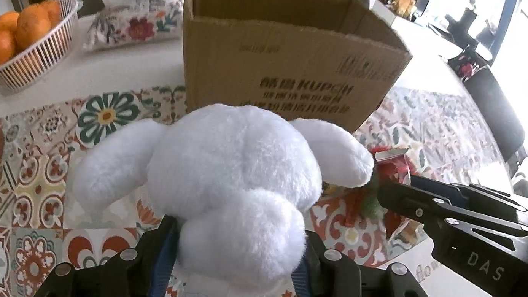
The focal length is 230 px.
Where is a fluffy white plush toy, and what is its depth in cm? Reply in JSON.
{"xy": [237, 175], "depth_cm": 8.4}
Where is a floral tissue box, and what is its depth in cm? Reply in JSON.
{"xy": [153, 19], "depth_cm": 33.1}
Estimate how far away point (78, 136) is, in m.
0.263
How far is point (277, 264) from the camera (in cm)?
6.8
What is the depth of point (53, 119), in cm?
27.0
